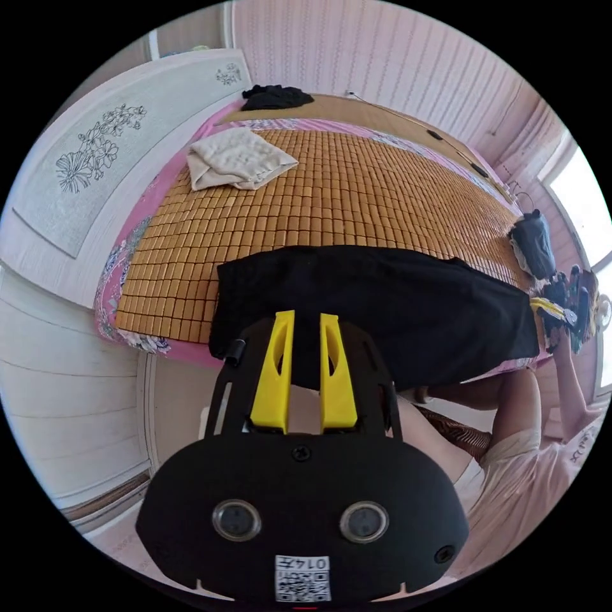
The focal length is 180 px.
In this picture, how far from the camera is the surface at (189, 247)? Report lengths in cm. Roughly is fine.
Roughly 39 cm.
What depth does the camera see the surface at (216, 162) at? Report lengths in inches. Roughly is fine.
Roughly 16 in.
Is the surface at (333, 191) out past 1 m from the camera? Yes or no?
No.
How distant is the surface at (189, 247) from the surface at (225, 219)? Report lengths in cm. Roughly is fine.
Roughly 12 cm.
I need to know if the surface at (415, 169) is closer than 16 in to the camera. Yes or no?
No.
